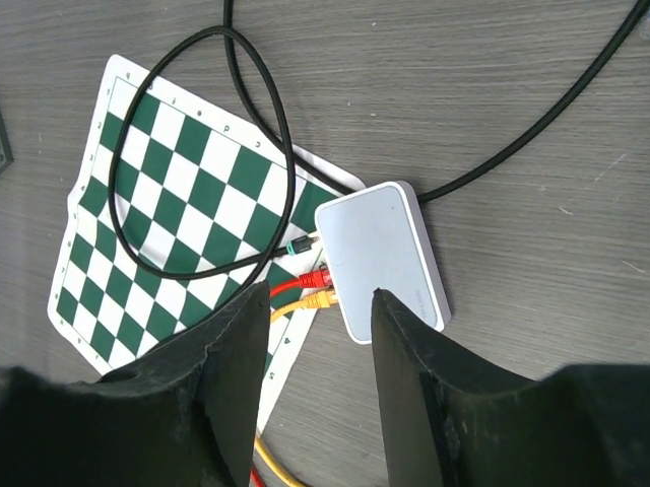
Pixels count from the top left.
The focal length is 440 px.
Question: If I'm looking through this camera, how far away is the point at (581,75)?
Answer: The point at (581,75) sits about 25.1 cm away.

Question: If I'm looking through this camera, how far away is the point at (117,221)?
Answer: The point at (117,221) sits about 45.6 cm away.

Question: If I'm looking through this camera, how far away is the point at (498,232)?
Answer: The point at (498,232) sits about 28.2 cm away.

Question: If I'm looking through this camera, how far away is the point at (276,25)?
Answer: The point at (276,25) sits about 35.4 cm away.

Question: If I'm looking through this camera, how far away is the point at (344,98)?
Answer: The point at (344,98) sits about 32.9 cm away.

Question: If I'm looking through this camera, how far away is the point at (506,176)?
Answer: The point at (506,176) sits about 27.7 cm away.

